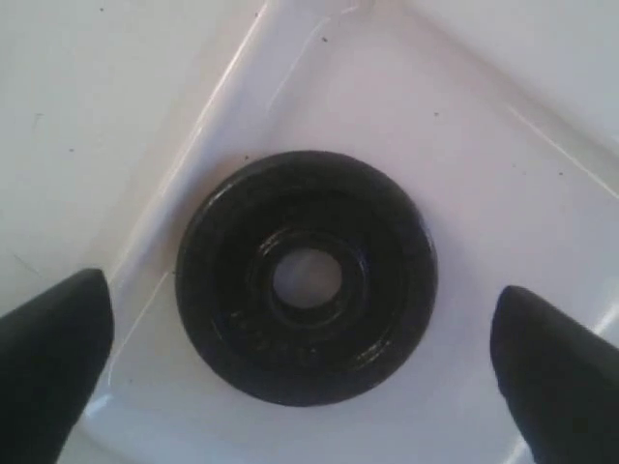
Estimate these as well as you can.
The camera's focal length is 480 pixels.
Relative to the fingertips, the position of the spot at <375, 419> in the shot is lower.
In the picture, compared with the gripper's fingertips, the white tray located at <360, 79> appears higher.
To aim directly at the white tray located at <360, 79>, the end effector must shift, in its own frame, up.
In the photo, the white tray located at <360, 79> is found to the right of the gripper.
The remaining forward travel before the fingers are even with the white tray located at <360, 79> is 7.0 centimeters.
